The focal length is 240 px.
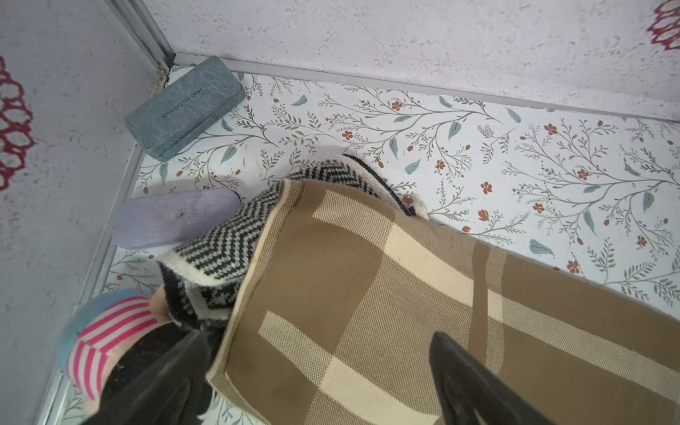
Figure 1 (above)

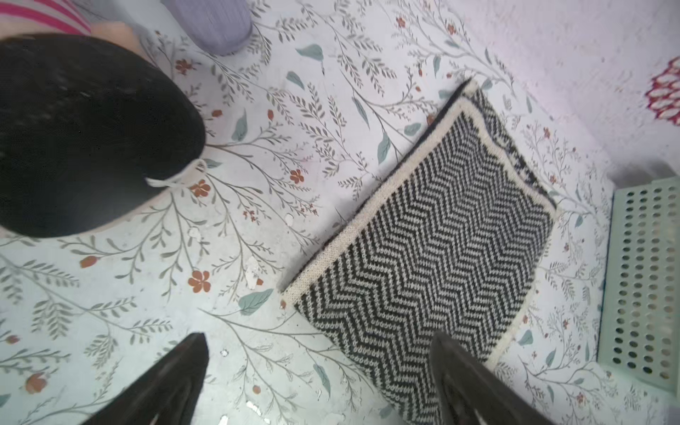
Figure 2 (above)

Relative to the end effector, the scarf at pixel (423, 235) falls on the right.
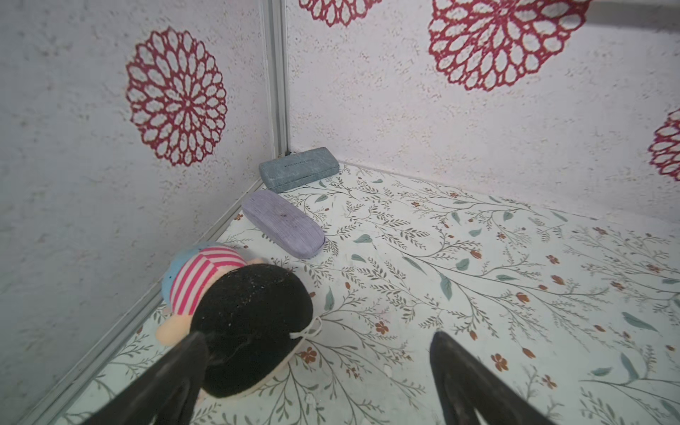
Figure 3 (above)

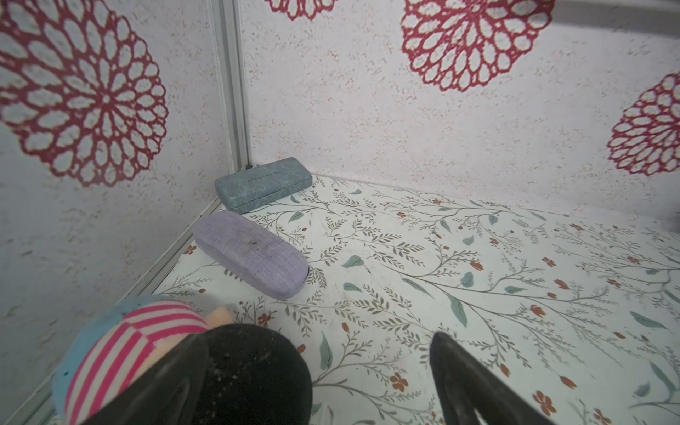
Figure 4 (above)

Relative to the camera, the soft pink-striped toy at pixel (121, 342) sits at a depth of 157 millimeters.
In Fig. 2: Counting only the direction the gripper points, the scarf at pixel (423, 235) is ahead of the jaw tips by 174 millimeters.
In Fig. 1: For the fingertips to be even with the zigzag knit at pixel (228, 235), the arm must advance 130 millimeters.
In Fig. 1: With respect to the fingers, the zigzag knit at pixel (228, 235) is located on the left.
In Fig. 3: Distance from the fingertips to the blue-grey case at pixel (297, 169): 402 millimeters.
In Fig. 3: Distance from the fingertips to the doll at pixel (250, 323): 111 millimeters.
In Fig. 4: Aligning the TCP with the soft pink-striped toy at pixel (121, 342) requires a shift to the left.
